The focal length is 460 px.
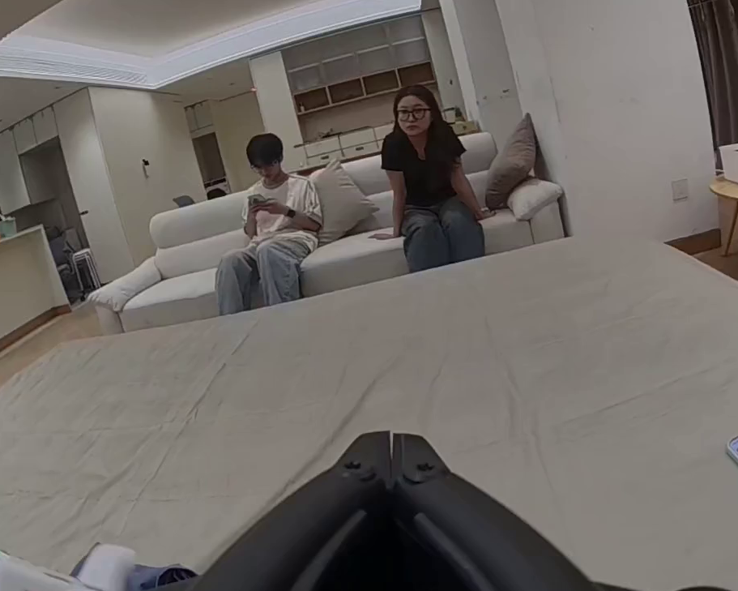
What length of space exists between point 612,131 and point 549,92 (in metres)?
0.33

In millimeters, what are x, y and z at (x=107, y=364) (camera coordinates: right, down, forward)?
(-738, 209, 1171)

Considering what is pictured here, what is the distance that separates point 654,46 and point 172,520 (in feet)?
7.66

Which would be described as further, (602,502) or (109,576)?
(602,502)

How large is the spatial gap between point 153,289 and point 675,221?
114.58 inches

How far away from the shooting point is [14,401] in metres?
1.05

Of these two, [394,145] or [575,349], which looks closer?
[575,349]

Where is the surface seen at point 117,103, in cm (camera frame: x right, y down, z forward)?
(-319.1, -232.4, 490.2)

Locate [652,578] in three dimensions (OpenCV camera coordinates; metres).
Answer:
(0.244, 0.259, 0.311)

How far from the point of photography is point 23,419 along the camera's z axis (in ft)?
3.01

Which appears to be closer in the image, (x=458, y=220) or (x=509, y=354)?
(x=509, y=354)

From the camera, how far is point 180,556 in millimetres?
477

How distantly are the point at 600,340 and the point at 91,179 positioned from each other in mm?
5622

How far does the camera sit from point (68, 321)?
4.00 meters

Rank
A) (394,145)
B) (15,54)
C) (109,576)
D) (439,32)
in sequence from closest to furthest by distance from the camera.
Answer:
(109,576) → (394,145) → (15,54) → (439,32)

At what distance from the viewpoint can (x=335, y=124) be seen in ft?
18.49

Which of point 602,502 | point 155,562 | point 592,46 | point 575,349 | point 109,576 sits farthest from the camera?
point 592,46

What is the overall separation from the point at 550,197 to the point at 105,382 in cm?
188.8

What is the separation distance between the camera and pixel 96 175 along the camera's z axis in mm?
4685

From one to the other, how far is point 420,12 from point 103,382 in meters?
5.62

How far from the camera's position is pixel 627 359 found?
24.38 inches

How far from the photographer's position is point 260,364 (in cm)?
95.5

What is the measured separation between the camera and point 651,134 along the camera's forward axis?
1.74 meters
